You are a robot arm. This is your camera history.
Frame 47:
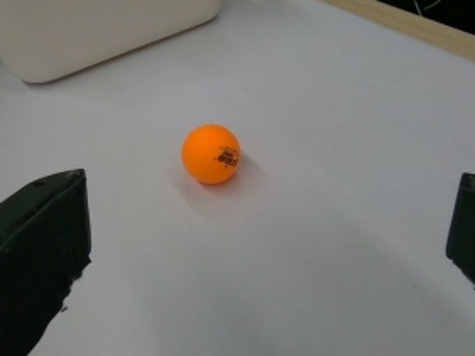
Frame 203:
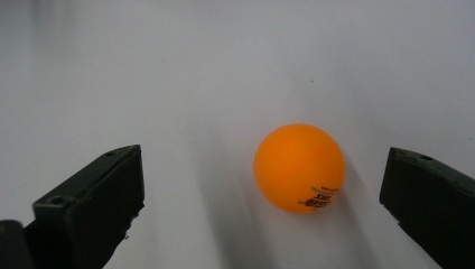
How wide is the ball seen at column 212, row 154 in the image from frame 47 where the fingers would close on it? The physical width of the ball seen at column 212, row 154 in the image from frame 47 comes out to 3.9 cm.
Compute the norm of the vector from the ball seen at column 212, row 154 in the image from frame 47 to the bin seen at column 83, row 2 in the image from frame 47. From the ball seen at column 212, row 154 in the image from frame 47 to the bin seen at column 83, row 2 in the image from frame 47 it is 20.6 cm.
